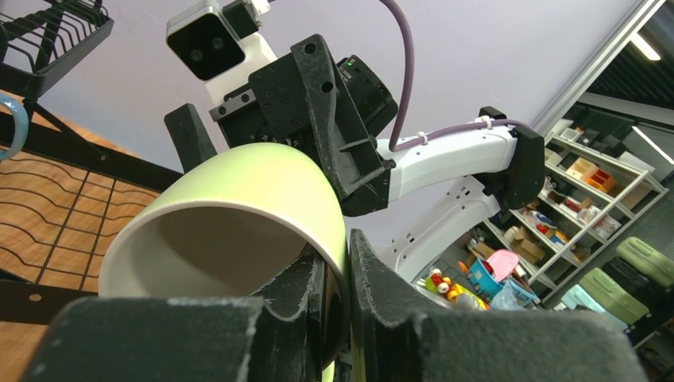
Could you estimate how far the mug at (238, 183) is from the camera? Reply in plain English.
The z-distance from the camera to the mug at (238, 183) is 10.9 centimetres.

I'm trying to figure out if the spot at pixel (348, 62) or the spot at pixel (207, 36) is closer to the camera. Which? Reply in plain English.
In the comparison between the spot at pixel (348, 62) and the spot at pixel (207, 36), the closer to the camera is the spot at pixel (207, 36).

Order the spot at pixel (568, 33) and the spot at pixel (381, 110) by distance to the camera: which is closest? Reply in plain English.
Comparing how far the spot at pixel (568, 33) and the spot at pixel (381, 110) are from the camera, the nearer is the spot at pixel (381, 110).

